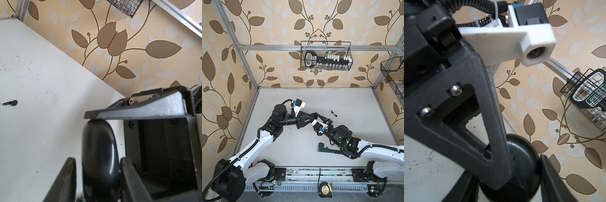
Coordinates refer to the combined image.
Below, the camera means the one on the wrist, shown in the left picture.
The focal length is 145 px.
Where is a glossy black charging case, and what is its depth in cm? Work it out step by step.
Pixel: (98, 156)
Edges: (82, 167), (120, 165)
Size in pixels = √((120 - 82)² + (167 - 165)²) = 38 px
Real size ≈ 2.0 cm
Distance = focal length · real size / size in pixels = 145 · 2.0 / 38 = 7.6 cm
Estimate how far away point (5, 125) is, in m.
0.348
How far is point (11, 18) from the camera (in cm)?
71.5
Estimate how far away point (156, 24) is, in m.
0.636
